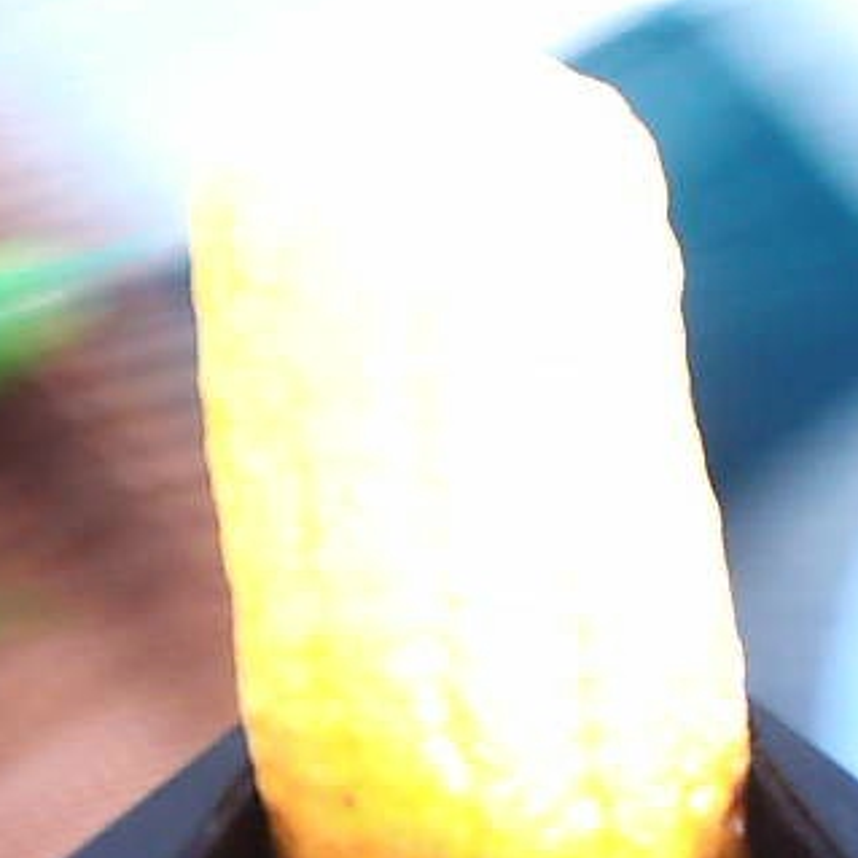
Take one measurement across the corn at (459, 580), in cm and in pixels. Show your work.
Physical size ≈ 4.0 cm
Endpoints: (234, 612), (722, 545)
Apparent size = √((722 - 234)² + (612 - 545)²) = 493 px
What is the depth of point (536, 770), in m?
0.09
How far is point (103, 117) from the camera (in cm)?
39.1
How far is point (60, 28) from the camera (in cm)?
40.0
